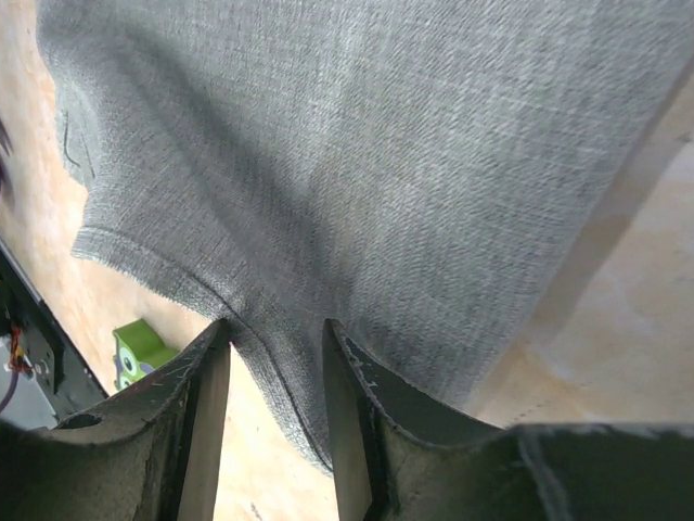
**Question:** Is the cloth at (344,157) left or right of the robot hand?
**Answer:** Right

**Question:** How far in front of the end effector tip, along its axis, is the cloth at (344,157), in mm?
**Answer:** 34 mm

